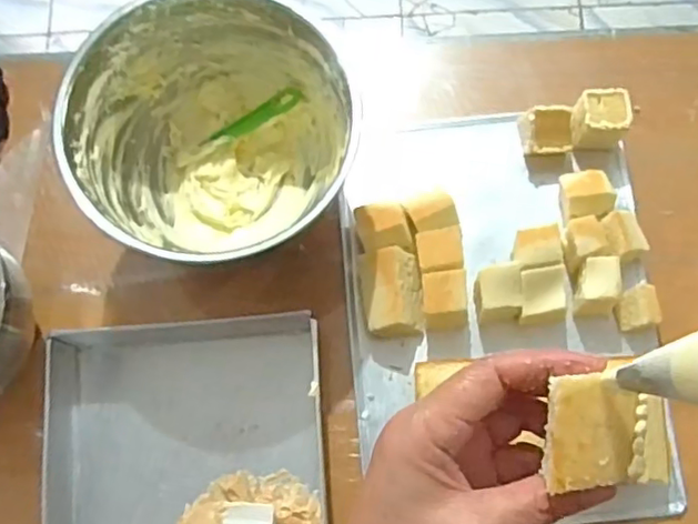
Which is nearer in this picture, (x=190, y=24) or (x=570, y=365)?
(x=570, y=365)

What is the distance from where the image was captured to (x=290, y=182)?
59.4 centimetres

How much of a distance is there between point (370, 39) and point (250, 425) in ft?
3.63

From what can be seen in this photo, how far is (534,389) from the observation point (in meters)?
0.24

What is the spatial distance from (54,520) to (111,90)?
0.34 meters

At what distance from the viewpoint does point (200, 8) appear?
0.53 metres

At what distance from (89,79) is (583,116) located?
0.38m

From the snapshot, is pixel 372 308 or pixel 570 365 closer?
pixel 570 365

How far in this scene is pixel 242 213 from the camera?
587mm

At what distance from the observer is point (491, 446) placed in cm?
26.8

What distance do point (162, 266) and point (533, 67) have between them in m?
0.37

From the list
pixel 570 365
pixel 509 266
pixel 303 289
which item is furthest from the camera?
pixel 303 289

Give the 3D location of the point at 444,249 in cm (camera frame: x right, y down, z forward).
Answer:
(7.7, -0.9, 53.1)

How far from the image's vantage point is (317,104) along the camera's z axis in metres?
0.57

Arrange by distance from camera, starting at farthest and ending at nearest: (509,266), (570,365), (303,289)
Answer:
(303,289) → (509,266) → (570,365)

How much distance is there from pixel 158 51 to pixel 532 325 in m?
0.37

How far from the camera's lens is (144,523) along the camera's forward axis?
526 mm

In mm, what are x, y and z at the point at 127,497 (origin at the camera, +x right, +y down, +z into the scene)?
(-179, 192, 532)

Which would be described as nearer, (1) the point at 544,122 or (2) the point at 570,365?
(2) the point at 570,365

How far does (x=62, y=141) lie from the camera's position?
1.604 feet

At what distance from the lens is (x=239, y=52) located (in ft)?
1.88

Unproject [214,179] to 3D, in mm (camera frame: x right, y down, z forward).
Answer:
(-113, -68, 587)

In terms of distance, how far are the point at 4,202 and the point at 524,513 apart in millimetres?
545
